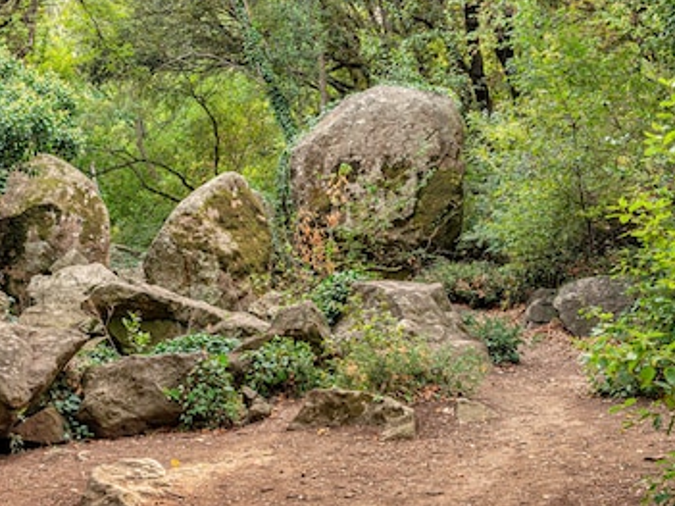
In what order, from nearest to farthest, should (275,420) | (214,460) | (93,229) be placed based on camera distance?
1. (214,460)
2. (275,420)
3. (93,229)

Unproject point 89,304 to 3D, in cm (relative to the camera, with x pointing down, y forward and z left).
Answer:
(56, 861, 270)

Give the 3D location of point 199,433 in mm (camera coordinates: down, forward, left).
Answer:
(1566, 6913, 1203)

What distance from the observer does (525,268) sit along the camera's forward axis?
12.3m

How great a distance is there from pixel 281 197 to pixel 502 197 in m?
4.79

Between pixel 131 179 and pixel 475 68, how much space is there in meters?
10.5

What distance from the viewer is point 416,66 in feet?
60.1

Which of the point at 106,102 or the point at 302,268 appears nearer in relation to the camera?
the point at 302,268

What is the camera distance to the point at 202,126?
23002 millimetres

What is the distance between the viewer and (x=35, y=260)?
1183cm

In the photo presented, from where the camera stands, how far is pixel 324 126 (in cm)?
1499

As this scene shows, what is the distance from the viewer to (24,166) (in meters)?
12.2

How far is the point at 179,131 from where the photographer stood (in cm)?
2212

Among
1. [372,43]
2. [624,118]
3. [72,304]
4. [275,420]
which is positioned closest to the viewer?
[275,420]

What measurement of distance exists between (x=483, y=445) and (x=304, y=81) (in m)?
15.6

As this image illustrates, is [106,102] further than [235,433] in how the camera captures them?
Yes

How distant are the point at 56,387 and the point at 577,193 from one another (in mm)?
7496

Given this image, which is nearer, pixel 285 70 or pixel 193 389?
pixel 193 389

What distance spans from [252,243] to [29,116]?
3.83 m

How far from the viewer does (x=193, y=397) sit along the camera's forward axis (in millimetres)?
7088

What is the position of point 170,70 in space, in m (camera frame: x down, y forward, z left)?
(-4.95, 21.12, 4.53)

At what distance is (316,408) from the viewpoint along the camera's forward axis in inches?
266

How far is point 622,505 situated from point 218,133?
19.8m
